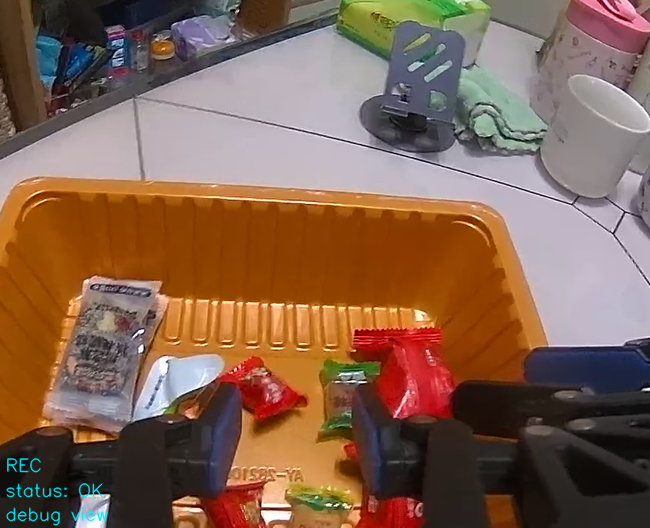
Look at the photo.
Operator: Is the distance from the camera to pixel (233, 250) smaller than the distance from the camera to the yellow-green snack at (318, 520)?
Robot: No
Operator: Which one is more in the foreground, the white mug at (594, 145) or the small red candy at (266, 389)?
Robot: small red candy
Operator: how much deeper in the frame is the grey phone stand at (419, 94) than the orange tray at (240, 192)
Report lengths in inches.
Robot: 5.4
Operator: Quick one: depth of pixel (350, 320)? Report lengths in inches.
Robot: 12.4
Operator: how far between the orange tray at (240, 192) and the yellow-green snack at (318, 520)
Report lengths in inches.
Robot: 6.5
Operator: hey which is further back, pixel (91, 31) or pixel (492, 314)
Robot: pixel (91, 31)
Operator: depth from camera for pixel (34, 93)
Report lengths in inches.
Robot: 30.7
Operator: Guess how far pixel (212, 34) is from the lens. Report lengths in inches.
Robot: 41.2
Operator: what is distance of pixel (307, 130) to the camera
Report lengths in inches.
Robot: 17.3
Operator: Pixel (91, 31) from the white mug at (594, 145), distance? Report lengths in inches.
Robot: 37.9
